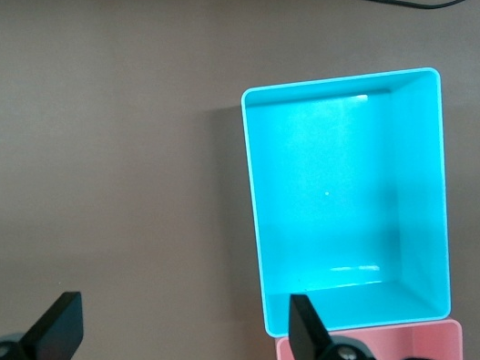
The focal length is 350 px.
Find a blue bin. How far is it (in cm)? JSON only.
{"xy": [347, 169], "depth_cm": 53.2}
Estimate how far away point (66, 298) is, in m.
0.140
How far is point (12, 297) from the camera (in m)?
0.554
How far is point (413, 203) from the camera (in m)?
0.497
